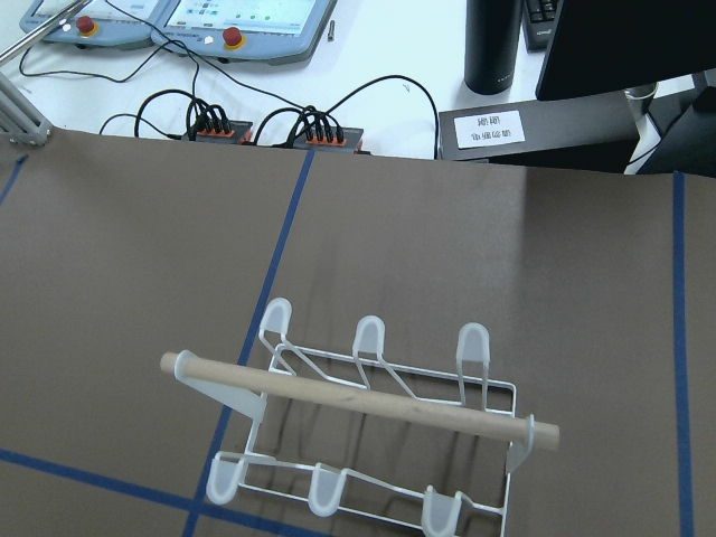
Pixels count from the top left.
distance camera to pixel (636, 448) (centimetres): 42.8
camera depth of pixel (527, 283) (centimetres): 50.6
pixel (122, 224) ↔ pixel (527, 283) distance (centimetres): 46.8
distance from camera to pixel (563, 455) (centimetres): 43.4
